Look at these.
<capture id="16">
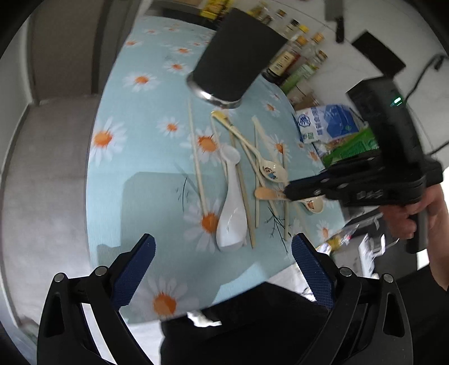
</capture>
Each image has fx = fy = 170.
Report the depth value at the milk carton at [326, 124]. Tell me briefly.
37.9 centimetres, roughly.
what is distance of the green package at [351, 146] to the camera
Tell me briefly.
It's about 34.2 centimetres away.
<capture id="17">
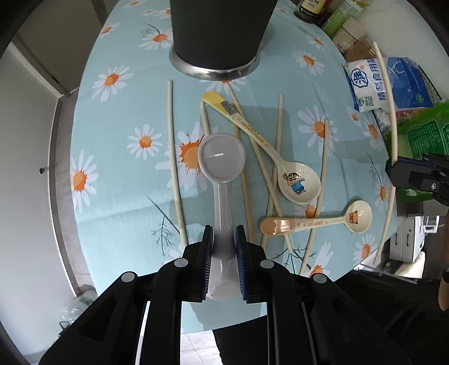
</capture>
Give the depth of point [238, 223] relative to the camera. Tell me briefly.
I'd say 16.0 centimetres.
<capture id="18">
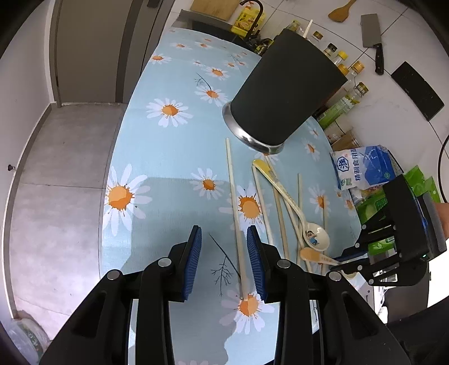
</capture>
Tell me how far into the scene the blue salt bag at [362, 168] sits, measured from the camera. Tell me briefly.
32.2 centimetres.
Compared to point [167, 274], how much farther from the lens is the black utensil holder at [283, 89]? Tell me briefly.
Roughly 10.2 centimetres farther from the camera.
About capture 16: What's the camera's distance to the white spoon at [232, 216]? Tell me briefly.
About 18.7 centimetres from the camera.
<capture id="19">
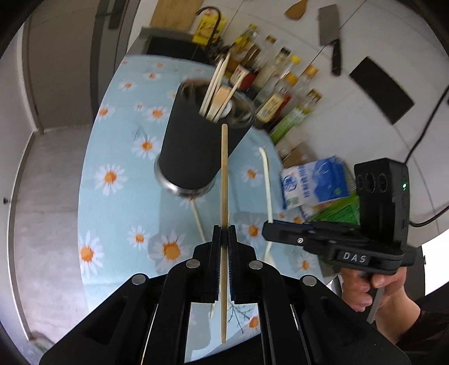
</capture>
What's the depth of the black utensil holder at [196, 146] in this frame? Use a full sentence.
The camera is 20.4 centimetres from the black utensil holder at [196, 146].
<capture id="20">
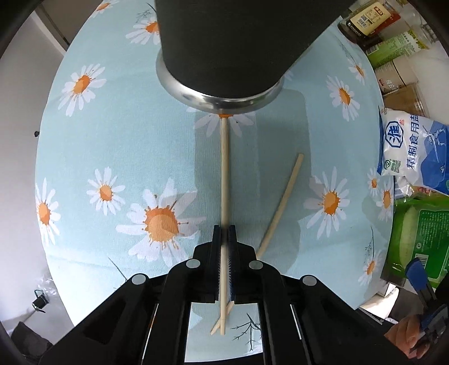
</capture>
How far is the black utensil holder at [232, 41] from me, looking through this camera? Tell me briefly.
I'd say 6.1 centimetres.
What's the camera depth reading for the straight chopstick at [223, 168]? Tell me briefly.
It's roughly 13.0 centimetres from the lens.
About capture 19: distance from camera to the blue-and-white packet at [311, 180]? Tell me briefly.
I'd say 37.9 centimetres.
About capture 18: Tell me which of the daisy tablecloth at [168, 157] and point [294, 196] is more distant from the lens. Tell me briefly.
Point [294, 196] is deeper.
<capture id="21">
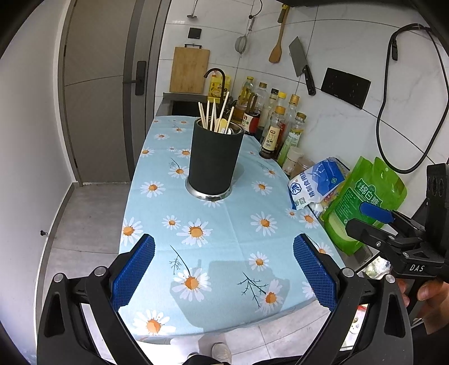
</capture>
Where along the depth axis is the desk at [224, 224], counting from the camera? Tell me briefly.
Roughly 35.8 centimetres.
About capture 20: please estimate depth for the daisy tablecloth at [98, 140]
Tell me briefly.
Roughly 11.1 centimetres.
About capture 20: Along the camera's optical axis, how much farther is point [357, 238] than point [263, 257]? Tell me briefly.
2.3 centimetres more distance.
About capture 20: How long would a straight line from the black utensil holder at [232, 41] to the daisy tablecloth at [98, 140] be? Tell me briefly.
Estimated: 12.3 centimetres.
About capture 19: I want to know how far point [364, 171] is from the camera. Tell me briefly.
The depth is 15.7 centimetres.
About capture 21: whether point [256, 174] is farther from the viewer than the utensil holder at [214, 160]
Yes
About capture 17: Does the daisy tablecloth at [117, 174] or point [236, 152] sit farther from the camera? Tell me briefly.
The daisy tablecloth at [117, 174] is deeper.
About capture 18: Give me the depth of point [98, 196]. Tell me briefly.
It's roughly 86.4 centimetres from the lens.
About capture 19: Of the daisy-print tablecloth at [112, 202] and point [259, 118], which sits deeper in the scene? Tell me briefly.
My answer is point [259, 118].
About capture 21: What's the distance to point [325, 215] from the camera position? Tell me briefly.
About 41.6 centimetres.
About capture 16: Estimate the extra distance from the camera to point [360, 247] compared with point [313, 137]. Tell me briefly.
Point [360, 247] is farther by 92.8 centimetres.
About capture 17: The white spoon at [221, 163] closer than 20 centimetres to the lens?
Yes
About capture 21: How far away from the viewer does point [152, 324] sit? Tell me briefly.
17.6 centimetres or so.
